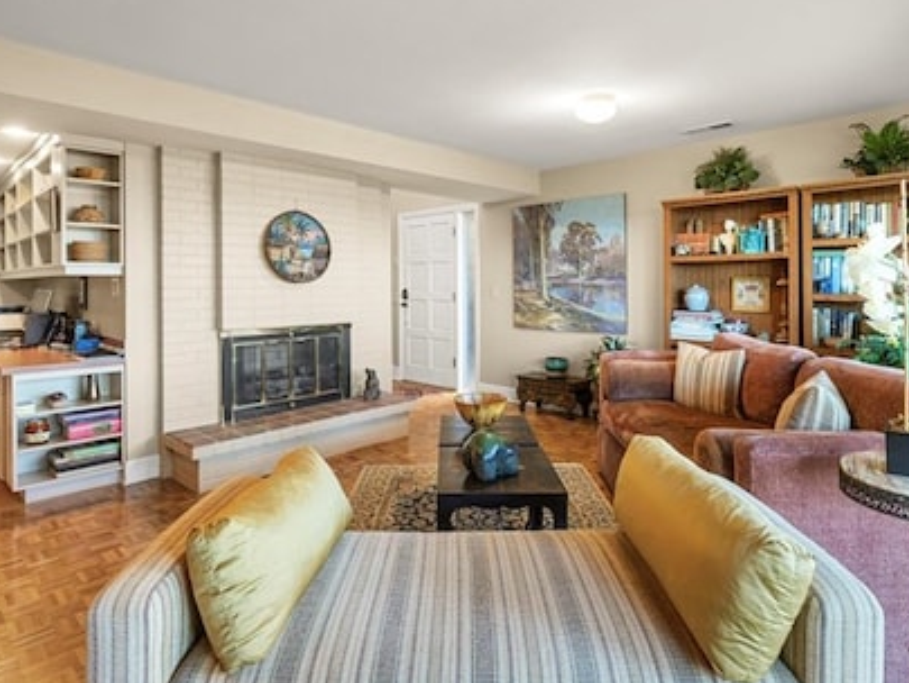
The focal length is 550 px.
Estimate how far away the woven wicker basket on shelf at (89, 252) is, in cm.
333.6
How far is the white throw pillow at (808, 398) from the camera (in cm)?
205.9
